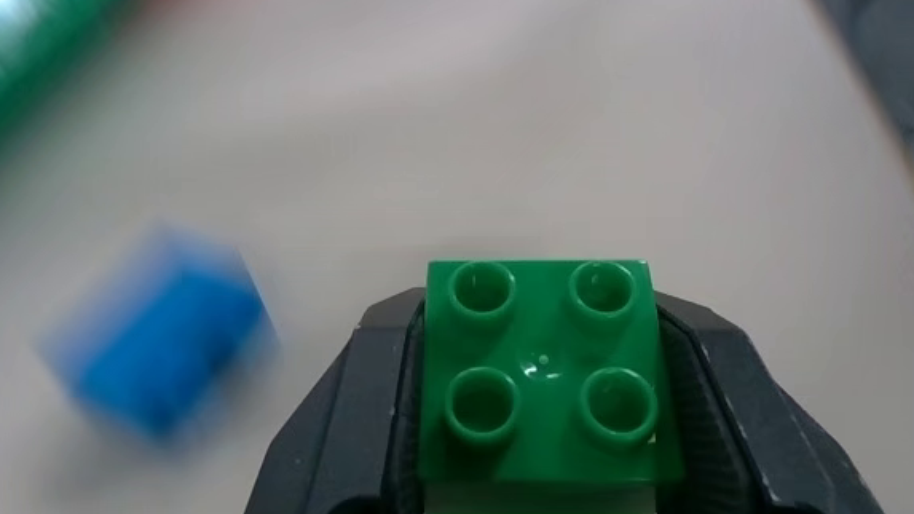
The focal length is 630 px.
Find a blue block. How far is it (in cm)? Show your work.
Location: (142, 350)
Endpoints: (86, 406), (241, 261)
Apparent size = √((241 − 86)² + (406 − 261)²) = 212 px
Actual size ≈ 3.9 cm
Depth = focal length × actual size / apparent size = 630 × 3.9 / 212 = 11.6 cm
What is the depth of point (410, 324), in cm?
8.4
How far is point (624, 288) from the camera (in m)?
0.087
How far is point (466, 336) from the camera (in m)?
0.086
